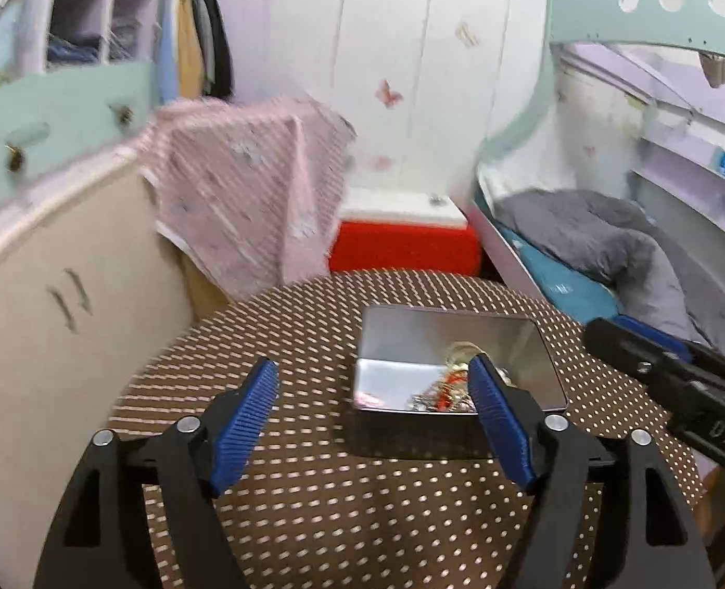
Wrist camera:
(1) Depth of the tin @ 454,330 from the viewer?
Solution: 24.5 cm
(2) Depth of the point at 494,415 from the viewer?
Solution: 8.9 cm
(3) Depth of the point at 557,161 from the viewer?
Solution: 140.6 cm
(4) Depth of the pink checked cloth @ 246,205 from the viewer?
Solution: 83.5 cm
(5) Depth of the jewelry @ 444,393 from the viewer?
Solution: 24.1 cm
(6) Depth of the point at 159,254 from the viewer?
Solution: 84.6 cm
